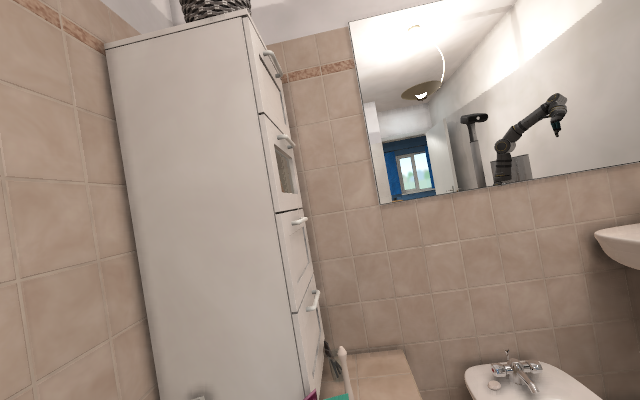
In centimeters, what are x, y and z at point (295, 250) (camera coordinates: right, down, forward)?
(-8.2, 16.9, 83.2)

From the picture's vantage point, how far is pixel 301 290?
31.05 inches

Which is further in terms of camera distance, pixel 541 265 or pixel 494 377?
pixel 541 265

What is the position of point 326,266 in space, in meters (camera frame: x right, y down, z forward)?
(0.028, 0.291, 1.085)

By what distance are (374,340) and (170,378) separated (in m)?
0.757

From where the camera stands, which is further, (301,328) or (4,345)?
(301,328)

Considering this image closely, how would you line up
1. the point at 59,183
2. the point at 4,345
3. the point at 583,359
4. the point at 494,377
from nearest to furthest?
the point at 4,345 < the point at 59,183 < the point at 494,377 < the point at 583,359

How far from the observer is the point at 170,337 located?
2.386 feet

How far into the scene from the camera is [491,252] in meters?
1.021

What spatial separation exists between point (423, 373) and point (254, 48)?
1.367m

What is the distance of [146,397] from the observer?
0.700 meters

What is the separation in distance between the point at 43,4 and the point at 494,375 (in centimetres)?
174.3

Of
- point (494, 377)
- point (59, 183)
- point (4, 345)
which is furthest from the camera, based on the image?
point (494, 377)

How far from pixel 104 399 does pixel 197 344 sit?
21.1 centimetres

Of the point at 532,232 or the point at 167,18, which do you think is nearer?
the point at 532,232

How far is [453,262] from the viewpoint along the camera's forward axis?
3.397 ft

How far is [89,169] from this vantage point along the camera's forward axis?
0.649 meters

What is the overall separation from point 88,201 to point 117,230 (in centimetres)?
10.6

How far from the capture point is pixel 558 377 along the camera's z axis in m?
0.876

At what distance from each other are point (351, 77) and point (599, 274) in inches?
50.30

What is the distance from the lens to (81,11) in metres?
0.703

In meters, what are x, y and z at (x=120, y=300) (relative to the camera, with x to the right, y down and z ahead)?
(-0.540, 0.272, 0.672)

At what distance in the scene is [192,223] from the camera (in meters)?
0.721
